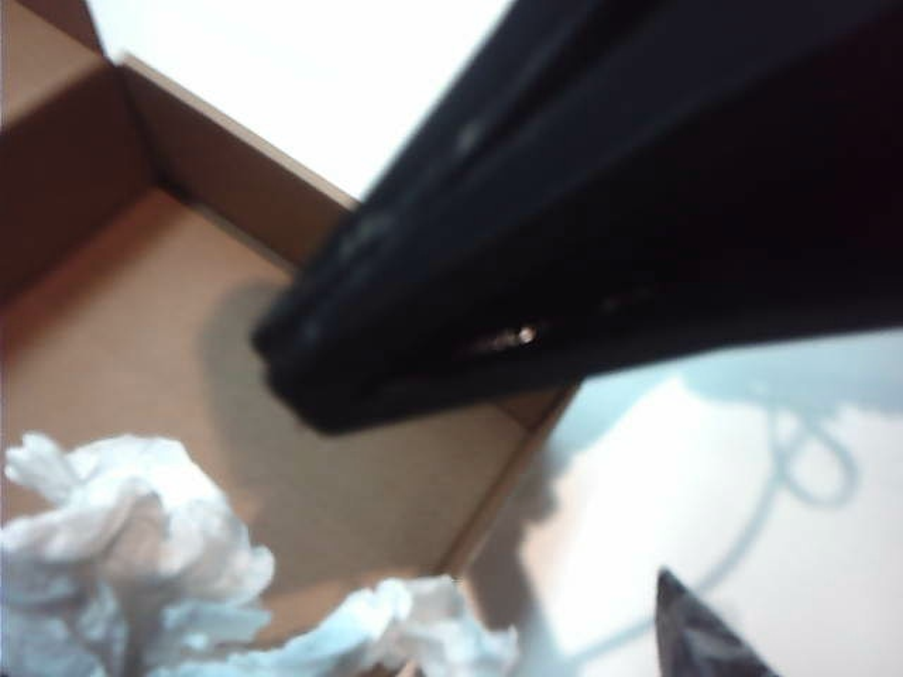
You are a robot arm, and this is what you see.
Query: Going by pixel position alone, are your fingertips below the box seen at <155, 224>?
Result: Yes.
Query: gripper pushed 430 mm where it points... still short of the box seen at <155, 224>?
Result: no
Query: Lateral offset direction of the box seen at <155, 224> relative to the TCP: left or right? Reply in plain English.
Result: The box seen at <155, 224> lies to the gripper's left.
